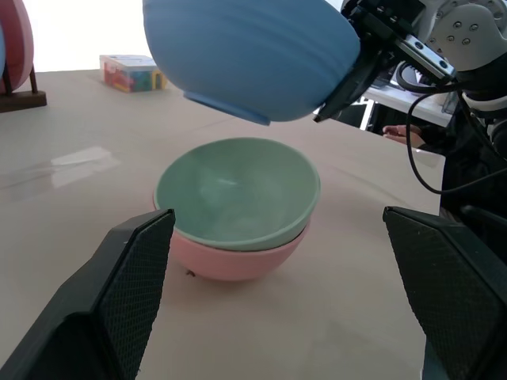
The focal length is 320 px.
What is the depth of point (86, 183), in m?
0.345
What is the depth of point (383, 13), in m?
0.194
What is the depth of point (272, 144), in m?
0.277
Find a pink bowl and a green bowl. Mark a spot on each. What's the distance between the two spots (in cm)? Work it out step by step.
Pink bowl: pixel (234, 260), depth ≈ 20.6 cm
Green bowl: pixel (237, 194), depth ≈ 28.7 cm
Difference across the image ≈ 4.3 cm
Depth difference = 28.7 - 20.6 = 8.1 cm
Straight-line distance = sqrt(difference across the image^2 + depth difference^2) = sqrt(4.3^2 + 8.1^2) = 9.2 cm
